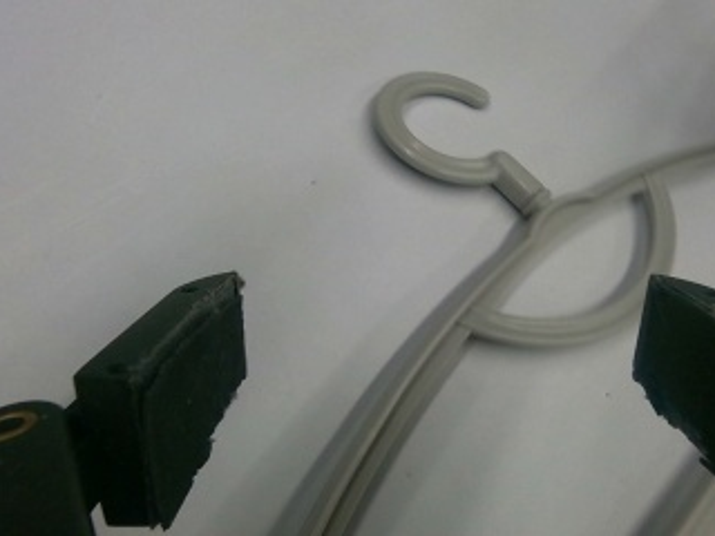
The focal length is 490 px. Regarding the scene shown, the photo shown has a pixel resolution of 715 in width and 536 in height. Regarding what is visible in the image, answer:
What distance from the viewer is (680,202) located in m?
0.21

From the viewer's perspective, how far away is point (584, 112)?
0.748ft

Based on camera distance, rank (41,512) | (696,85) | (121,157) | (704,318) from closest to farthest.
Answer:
(41,512), (704,318), (121,157), (696,85)

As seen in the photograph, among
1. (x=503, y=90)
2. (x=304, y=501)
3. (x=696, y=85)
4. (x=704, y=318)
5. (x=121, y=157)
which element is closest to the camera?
(x=704, y=318)

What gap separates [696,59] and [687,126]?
0.06 m

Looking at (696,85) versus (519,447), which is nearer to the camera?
(519,447)

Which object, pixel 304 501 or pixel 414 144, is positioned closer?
pixel 304 501

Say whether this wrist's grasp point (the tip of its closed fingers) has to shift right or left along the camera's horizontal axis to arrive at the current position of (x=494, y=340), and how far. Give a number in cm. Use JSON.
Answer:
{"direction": "right", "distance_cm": 2.7}

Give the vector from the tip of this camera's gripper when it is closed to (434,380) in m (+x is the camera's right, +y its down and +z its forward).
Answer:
(0.005, 0.028, 0.040)

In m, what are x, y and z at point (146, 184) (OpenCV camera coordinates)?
(-0.074, -0.029, 0.176)

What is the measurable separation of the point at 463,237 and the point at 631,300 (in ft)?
0.23

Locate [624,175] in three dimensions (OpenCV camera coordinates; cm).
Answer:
(12.2, -4.2, 21.1)

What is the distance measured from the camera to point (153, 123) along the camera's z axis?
190mm

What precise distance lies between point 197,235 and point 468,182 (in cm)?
10.5

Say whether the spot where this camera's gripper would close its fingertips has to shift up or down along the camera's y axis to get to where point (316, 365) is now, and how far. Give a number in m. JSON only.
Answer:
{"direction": "down", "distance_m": 0.022}

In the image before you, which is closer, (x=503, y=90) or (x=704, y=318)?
(x=704, y=318)

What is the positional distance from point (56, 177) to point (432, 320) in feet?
0.45

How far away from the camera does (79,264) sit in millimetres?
159

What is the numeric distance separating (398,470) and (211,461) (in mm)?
52

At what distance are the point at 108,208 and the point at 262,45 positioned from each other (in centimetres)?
10.2

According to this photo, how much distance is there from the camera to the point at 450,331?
16.0cm

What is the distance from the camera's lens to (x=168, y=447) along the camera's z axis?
2.79 inches

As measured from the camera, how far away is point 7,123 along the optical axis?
18.2 cm

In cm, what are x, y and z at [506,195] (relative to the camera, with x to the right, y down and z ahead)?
(6.1, -3.0, 19.4)

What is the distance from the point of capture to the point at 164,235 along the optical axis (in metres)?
0.17

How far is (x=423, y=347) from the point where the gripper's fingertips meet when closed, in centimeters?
4.8

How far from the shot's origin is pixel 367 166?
0.631 feet
